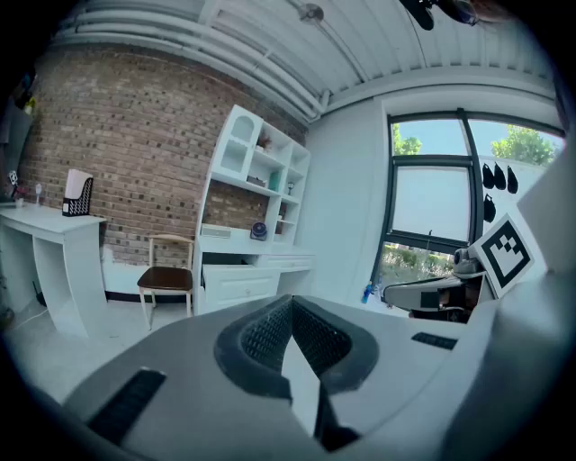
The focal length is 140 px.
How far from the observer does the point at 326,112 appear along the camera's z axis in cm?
170.2

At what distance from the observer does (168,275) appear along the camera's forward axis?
82.2 cm

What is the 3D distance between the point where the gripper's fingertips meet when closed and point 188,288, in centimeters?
104.9

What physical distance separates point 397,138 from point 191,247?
251.2cm

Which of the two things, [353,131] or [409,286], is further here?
[353,131]

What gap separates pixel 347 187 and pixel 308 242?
73.9 cm

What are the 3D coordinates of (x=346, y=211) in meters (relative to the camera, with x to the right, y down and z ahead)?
(0.567, -0.174, 1.313)

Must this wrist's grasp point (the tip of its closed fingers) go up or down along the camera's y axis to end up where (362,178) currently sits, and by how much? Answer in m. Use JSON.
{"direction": "up", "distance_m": 0.559}

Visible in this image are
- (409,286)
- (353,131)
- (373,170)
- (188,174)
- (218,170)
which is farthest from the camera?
(353,131)

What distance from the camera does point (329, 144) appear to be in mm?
1563

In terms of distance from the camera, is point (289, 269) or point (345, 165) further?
point (345, 165)

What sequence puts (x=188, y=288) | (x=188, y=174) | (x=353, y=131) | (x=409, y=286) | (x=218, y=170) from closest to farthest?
(x=409, y=286) < (x=188, y=288) < (x=218, y=170) < (x=188, y=174) < (x=353, y=131)

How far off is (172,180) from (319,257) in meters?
1.627

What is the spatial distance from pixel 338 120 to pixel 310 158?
708mm

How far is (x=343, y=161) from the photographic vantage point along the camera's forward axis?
1404mm

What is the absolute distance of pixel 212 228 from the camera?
1.034 meters

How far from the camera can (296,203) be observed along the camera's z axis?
1.569 metres

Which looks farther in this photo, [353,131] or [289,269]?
[353,131]

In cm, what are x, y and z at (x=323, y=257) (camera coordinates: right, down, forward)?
(35.3, 30.4, 139.3)

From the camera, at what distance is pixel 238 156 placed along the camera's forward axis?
1104 millimetres

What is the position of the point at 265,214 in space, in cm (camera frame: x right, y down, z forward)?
(-30.3, -17.0, 168.7)

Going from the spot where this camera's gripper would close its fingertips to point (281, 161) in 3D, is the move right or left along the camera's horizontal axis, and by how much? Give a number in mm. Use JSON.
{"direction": "left", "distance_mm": 100}

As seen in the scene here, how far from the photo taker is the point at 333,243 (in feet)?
4.422

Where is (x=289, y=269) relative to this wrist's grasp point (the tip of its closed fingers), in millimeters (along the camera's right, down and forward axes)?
(-14, 298, 1012)

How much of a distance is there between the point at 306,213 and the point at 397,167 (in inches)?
47.67

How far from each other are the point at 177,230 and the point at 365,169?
1929 millimetres

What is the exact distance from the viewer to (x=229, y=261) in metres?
1.074
